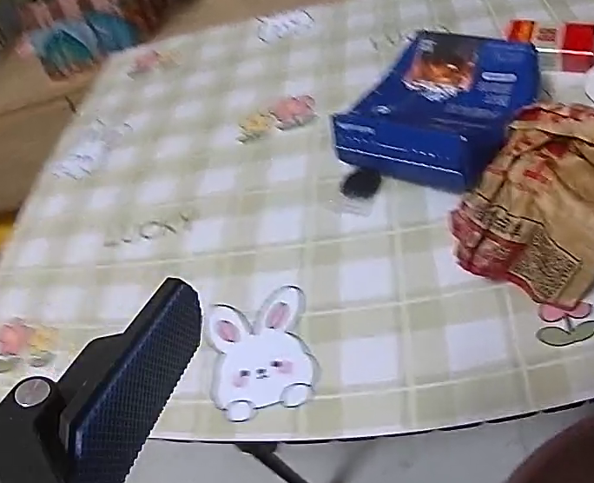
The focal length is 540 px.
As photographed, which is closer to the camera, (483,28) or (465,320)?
(465,320)

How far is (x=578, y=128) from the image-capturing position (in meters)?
0.28

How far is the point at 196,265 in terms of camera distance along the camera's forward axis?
0.42 m

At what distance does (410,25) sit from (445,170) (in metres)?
0.29

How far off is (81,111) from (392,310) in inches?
20.13

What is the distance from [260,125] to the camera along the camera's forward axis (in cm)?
51.6

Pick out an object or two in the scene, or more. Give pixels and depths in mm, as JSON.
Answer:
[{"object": "bag", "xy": [564, 191], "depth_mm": 276}]

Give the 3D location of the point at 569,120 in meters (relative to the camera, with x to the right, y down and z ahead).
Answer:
(0.163, -0.069, 0.285)

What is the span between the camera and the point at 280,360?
1.131 feet

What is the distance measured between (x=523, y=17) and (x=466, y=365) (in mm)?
409

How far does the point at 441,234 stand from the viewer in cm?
36.8

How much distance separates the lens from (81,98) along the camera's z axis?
2.718ft

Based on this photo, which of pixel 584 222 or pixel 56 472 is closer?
pixel 56 472

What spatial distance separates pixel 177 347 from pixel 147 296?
31.8cm

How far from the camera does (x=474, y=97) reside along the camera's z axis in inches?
15.93

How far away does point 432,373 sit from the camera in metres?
0.31

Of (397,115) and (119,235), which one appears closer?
(397,115)

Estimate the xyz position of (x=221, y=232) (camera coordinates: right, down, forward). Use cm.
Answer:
(-6.2, -0.6, 43.6)
